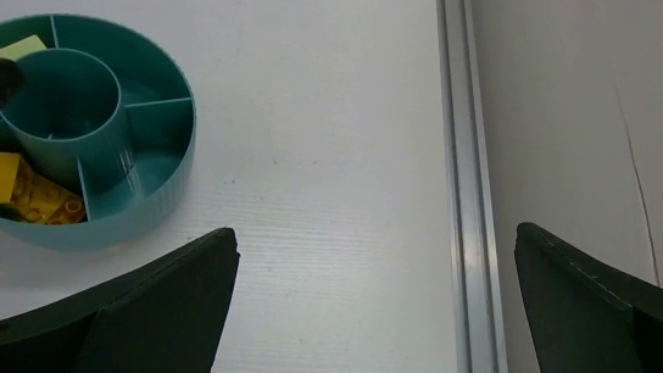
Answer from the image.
Drag the aluminium rail at column 463, row 183 horizontally toward the nearest side edge of the frame. Which of its sides is at the back, left or right?
left

If air were blown at the aluminium rail at column 463, row 183 from the outside inward toward the photo's middle, which way would the aluminium rail at column 463, row 183 be pushed, left or right?
left

Would turning the camera right swing it away from or toward the bowl at column 172, row 183?
away from

